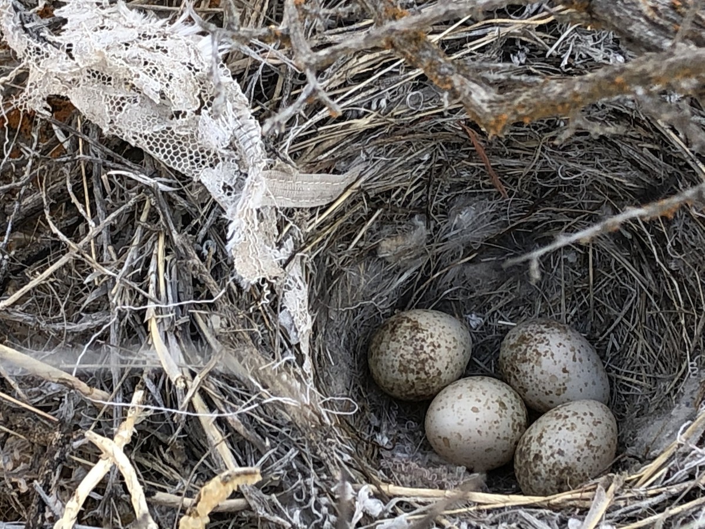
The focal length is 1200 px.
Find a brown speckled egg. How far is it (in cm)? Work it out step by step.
Position in the image: (551, 364)
Edge pixels: (502, 343), (609, 390)
Size in the image = √((609 − 502)² + (390 − 343)²) = 117 px
Real size ≈ 2.3 cm
Distance = focal length × real size ÷ size in the image = 1200 × 2.3 ÷ 117 = 23.6 cm
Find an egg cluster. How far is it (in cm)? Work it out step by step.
Position in the image: (499, 404)
Edge pixels: (372, 342), (615, 444)
Size in the image = √((615 − 372)² + (444 − 342)²) = 264 px
Real size ≈ 5.2 cm
Distance = focal length × real size ÷ size in the image = 1200 × 5.2 ÷ 264 = 23.6 cm
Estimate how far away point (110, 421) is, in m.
0.20
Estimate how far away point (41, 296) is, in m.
0.21
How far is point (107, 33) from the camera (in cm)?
19.8
